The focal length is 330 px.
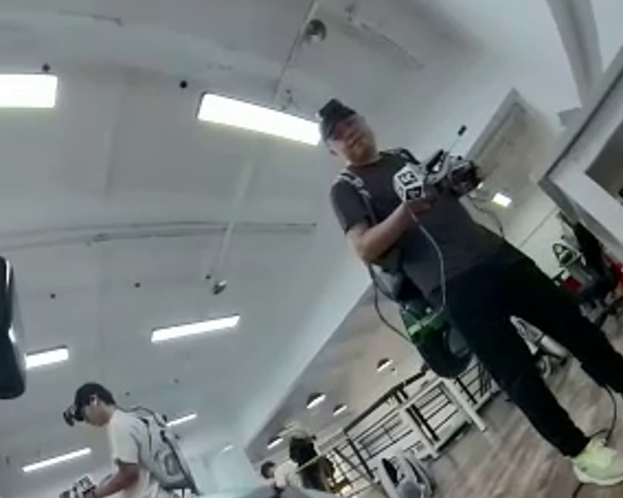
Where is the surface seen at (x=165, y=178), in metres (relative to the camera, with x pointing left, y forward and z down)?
(1.339, 2.987, -0.695)

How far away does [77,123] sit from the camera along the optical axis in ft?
7.24

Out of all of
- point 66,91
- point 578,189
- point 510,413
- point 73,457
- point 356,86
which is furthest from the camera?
point 73,457

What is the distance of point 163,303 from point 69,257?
5.007 feet

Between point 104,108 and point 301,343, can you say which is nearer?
point 104,108

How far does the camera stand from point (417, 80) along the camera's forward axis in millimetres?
3468

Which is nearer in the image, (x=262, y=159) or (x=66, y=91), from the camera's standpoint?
(x=66, y=91)

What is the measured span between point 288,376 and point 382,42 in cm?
473.3

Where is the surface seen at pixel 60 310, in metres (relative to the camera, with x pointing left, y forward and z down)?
(2.885, 3.185, 0.586)

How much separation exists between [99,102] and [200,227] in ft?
5.46

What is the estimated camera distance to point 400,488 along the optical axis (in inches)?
73.25

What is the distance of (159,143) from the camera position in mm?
2732

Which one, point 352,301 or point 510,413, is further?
point 352,301

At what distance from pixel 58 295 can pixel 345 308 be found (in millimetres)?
3489

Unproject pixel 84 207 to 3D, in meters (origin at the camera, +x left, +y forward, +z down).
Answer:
(1.997, 2.640, -0.453)

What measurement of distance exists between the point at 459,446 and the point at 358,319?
217.7 centimetres

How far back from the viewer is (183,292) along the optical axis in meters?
4.26

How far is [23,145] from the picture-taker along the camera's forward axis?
201.5 cm

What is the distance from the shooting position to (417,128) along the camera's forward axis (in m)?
3.53

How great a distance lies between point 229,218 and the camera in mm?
3772

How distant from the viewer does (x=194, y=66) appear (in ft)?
8.04

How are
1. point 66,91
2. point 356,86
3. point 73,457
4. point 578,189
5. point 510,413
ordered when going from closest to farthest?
1. point 578,189
2. point 66,91
3. point 510,413
4. point 356,86
5. point 73,457

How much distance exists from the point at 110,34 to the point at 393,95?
274.4 cm
